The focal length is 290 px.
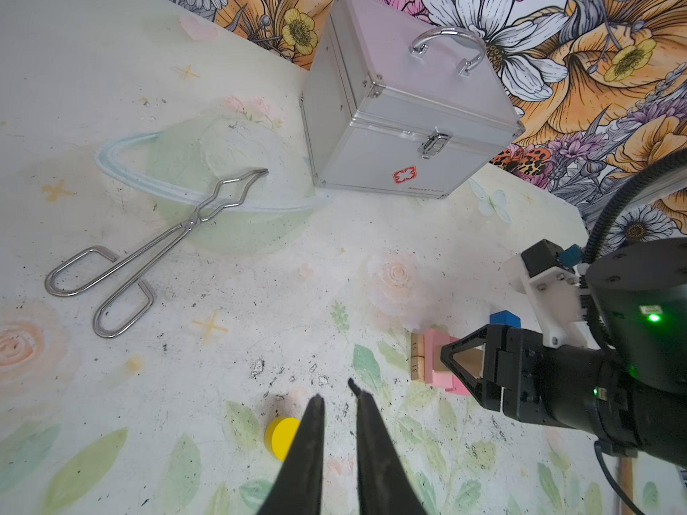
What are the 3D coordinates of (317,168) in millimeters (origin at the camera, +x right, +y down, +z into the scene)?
(-36, -115, 396)

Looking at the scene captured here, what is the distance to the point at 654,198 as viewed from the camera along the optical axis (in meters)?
0.681

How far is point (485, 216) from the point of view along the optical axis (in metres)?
0.557

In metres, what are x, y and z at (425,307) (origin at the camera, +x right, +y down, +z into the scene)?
(0.114, 0.064, 0.407)

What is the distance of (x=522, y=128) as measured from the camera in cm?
38.5

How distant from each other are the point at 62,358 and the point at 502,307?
1.776 ft

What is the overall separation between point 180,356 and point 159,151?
0.217 meters

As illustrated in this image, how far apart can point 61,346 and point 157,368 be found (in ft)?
0.233

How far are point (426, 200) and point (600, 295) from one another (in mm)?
352

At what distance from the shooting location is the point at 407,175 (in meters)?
0.422

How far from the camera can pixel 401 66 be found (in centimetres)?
30.8

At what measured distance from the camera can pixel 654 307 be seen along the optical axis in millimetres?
142

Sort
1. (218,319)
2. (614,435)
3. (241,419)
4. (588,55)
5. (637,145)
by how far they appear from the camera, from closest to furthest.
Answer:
(614,435)
(241,419)
(218,319)
(588,55)
(637,145)

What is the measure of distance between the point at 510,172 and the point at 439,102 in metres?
0.479

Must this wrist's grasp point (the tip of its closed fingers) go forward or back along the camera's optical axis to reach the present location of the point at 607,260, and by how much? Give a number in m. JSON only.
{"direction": "forward", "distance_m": 0.084}

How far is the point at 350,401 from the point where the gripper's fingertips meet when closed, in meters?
0.239

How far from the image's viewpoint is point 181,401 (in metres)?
0.252

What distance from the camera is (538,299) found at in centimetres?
26.1

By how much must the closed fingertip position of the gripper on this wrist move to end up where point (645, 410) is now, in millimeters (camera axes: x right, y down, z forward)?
(183, 37, 81)

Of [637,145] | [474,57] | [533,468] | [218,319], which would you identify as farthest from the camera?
[637,145]

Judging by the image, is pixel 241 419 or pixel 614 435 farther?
pixel 241 419

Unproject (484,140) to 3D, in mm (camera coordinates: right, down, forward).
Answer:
(187, -147, 382)

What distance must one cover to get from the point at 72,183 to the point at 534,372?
44.4 centimetres

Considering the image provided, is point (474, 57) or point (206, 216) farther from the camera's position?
point (474, 57)

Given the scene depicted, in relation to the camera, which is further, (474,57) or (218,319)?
(474,57)

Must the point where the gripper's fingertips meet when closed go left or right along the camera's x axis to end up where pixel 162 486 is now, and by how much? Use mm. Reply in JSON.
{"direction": "left", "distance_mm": 138}

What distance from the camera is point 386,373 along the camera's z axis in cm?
34.4
